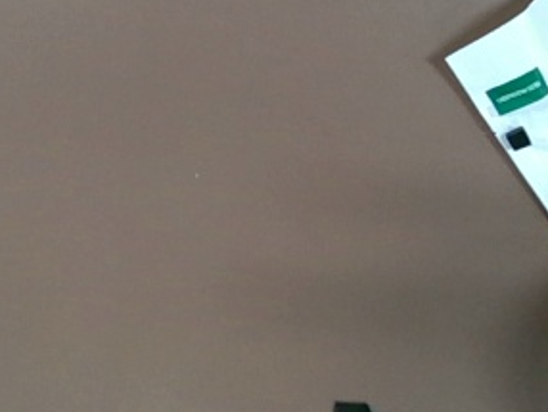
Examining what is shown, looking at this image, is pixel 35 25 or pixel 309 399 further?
pixel 309 399

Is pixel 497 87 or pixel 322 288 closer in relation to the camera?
pixel 497 87

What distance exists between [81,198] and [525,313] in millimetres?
376

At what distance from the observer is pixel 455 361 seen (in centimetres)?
65.7

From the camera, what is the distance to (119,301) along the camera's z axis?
0.610m

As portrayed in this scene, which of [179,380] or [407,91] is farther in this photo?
[179,380]

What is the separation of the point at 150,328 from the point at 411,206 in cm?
23.5

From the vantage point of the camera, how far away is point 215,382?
0.641m

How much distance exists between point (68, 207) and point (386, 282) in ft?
0.872

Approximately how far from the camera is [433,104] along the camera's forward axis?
59.0 centimetres

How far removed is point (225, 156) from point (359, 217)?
0.119 meters

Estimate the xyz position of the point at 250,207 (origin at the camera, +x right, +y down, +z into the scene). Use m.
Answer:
(-0.020, 0.001, 0.598)

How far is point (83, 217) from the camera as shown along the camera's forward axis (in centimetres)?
58.6

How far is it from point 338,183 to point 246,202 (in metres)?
0.074

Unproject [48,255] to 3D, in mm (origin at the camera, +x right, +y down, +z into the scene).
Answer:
(-184, 41, 592)

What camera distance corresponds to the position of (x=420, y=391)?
0.662m

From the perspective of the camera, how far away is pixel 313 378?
64.9 cm

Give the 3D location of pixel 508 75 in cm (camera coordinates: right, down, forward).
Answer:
(17.4, -9.9, 57.9)

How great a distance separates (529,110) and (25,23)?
0.390 metres

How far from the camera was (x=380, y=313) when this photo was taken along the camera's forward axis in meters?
0.637

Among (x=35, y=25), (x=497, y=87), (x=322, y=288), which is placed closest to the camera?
(x=35, y=25)

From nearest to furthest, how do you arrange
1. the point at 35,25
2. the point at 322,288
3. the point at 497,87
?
the point at 35,25
the point at 497,87
the point at 322,288

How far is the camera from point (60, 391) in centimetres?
62.9
